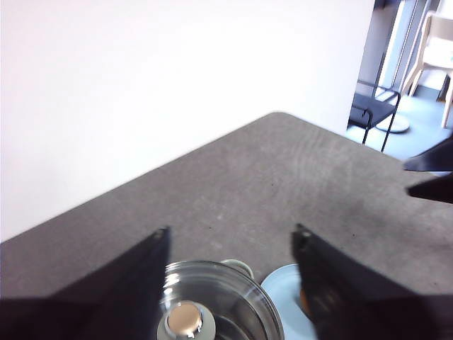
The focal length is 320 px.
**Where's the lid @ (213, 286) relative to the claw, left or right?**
left

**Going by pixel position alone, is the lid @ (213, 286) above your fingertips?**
no

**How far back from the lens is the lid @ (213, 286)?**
49.9 cm

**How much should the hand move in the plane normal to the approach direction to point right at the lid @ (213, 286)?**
2.9 cm left; 27.1 cm down

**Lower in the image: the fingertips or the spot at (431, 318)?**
the spot at (431, 318)

